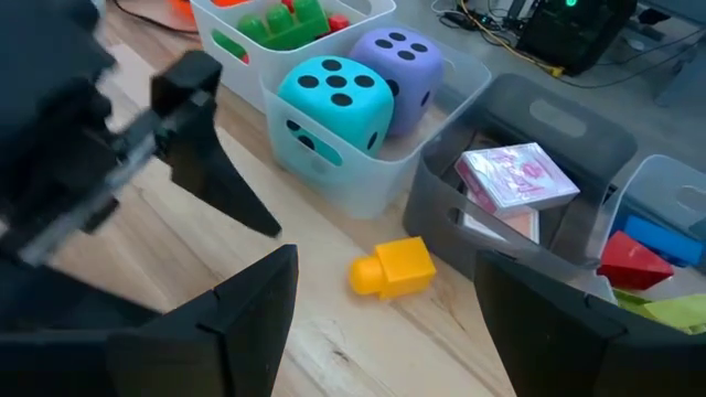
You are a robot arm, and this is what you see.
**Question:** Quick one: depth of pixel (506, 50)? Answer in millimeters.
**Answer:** 2463

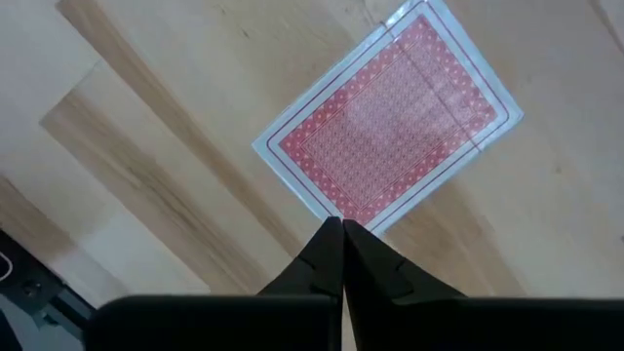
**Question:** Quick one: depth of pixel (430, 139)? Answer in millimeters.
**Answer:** 126

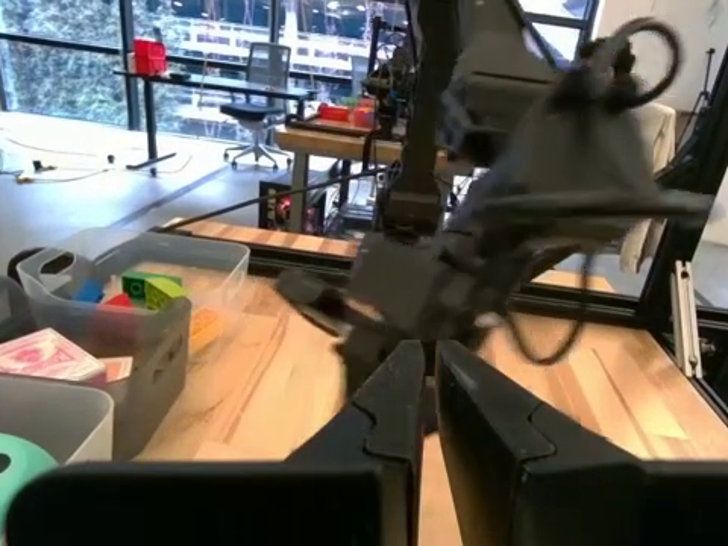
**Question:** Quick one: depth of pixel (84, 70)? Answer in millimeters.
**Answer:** 4629

